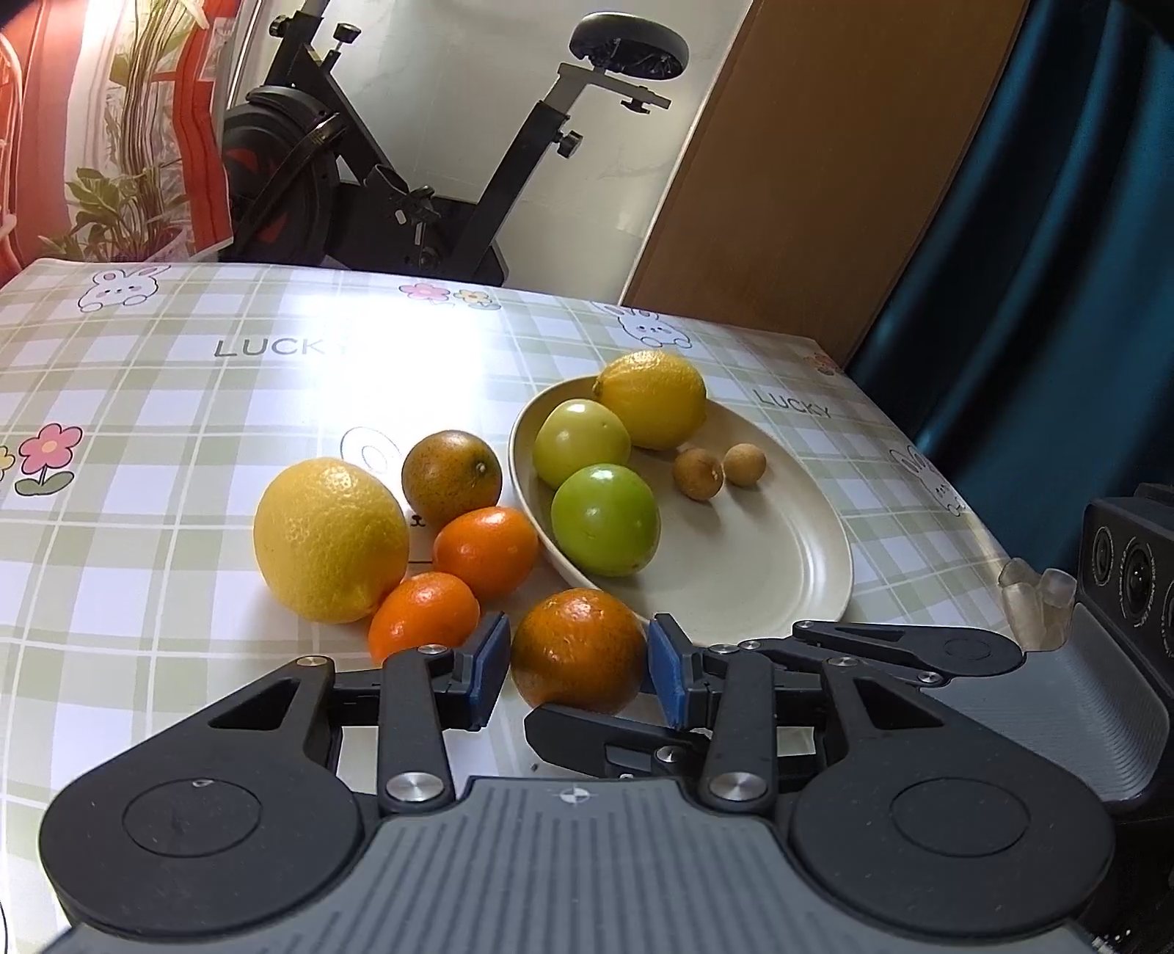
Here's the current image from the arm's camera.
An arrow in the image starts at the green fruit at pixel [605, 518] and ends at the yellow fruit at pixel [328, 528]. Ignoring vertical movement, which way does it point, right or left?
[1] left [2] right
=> 1
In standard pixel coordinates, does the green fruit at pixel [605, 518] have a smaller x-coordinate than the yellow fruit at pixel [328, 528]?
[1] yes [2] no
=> 2
